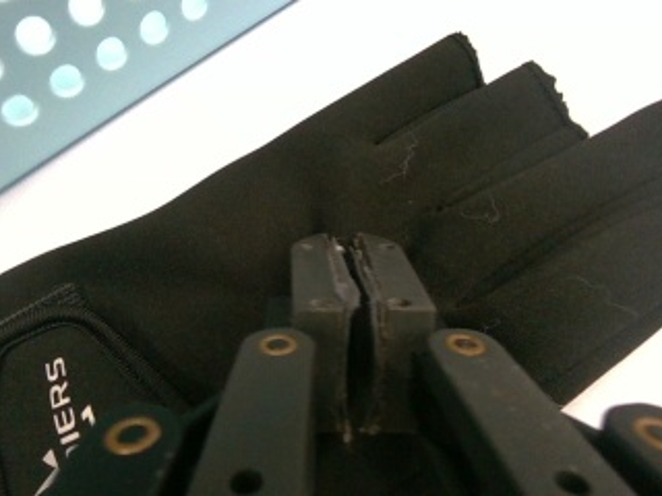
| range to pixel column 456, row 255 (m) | 0.113 |
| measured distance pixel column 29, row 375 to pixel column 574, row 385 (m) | 0.116 |
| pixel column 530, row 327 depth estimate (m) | 0.101 |
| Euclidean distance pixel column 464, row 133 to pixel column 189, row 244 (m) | 0.081 |
